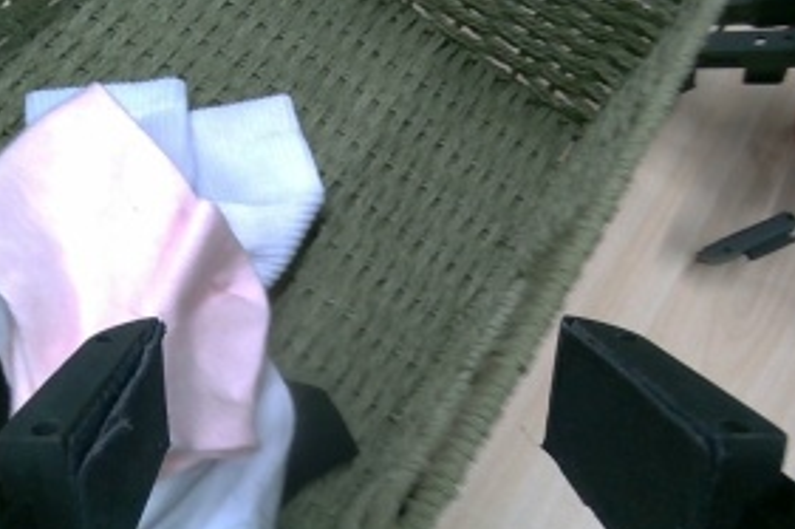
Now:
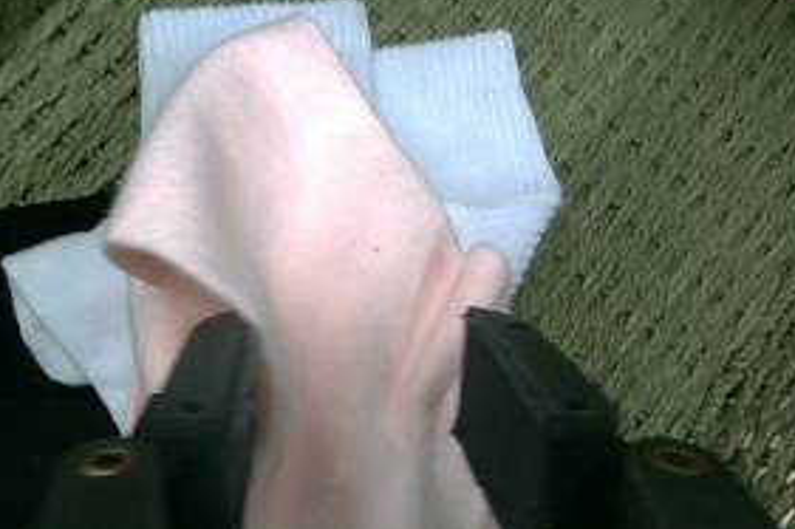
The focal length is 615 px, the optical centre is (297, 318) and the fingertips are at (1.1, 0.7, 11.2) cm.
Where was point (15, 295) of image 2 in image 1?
out of view
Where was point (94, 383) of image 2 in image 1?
out of view
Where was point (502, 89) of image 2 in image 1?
[285, 132]
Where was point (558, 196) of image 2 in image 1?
[322, 198]
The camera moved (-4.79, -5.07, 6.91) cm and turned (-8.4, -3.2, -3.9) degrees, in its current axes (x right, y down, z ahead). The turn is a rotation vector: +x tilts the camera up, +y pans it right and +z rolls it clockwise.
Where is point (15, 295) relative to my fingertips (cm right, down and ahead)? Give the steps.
Same point in image 1: out of view, so can't triangulate
Depth by eye: about 15.8 cm
Right of the camera = (x - centre x) * depth / focal length = (15 - 297) * 15.8 / 615 = -7.2 cm
Down from the camera = (y - centre y) * depth / focal length = (295 - 318) * 15.8 / 615 = -0.6 cm
Offset = (right, down, depth) - fingertips = (-7.2, -0.6, 15.8) - (1.1, 0.7, 11.2) = (-8.3, -1.3, 4.6) cm
Is that point where the fingertips would close? no
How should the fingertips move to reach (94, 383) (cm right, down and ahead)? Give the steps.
Same point in image 1: out of view, so can't triangulate
Depth by eye: about 15.5 cm
Right of the camera = (x - centre x) * depth / focal length = (94 - 297) * 15.5 / 615 = -5.1 cm
Down from the camera = (y - centre y) * depth / focal length = (383 - 318) * 15.5 / 615 = 1.6 cm
Offset = (right, down, depth) - fingertips = (-5.1, 1.6, 15.5) - (1.1, 0.7, 11.2) = (-6.2, 0.9, 4.3) cm
Is that point where the fingertips would close? no
